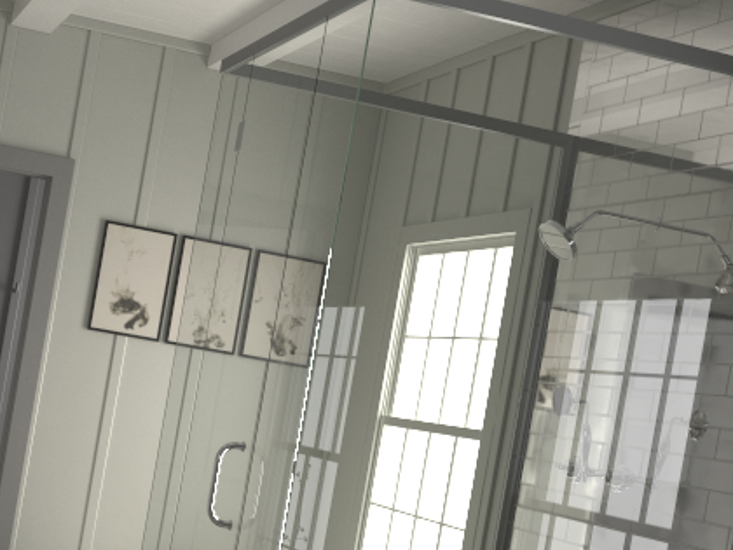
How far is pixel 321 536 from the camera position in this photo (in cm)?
364

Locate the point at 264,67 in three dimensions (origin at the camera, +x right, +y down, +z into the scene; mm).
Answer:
(-290, -586, 4436)

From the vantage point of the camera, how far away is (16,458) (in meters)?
6.19

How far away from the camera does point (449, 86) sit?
3792 mm

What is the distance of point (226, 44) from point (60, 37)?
2.24 feet

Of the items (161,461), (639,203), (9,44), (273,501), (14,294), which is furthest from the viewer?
(14,294)

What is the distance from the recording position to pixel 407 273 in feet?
12.3

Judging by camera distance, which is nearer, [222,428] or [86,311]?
[222,428]

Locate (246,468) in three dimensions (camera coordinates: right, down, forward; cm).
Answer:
(-30, 49, 392)

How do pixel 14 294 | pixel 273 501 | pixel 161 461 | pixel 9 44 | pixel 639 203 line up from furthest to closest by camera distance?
1. pixel 14 294
2. pixel 9 44
3. pixel 161 461
4. pixel 639 203
5. pixel 273 501

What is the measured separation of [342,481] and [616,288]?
839 mm

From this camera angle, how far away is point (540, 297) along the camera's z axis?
3869 millimetres

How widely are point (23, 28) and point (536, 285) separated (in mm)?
3177

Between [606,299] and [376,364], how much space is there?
616 mm

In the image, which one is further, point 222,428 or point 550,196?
point 222,428

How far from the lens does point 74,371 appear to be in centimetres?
631

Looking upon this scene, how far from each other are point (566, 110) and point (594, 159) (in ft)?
0.45

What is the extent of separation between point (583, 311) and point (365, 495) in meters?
0.71

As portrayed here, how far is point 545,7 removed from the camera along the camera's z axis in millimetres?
5407

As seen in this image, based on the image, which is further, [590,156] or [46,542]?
[46,542]

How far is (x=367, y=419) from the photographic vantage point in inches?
145

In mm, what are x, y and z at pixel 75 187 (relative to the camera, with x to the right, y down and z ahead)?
(-1191, -368, 6335)

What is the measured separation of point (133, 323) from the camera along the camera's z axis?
21.0 feet
